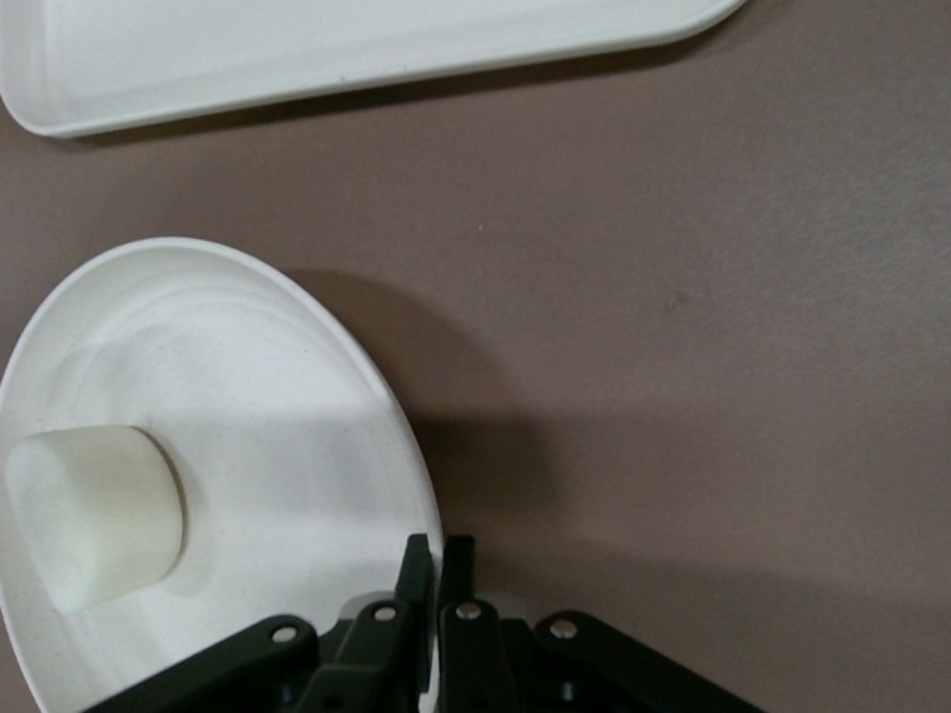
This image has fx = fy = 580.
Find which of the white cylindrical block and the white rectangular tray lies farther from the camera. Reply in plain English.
Of the two, the white cylindrical block and the white rectangular tray, the farther is the white rectangular tray.

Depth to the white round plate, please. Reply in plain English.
Measured from the camera, the white round plate is 0.188m away.

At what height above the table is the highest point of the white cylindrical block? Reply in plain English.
The top of the white cylindrical block is 0.038m above the table.

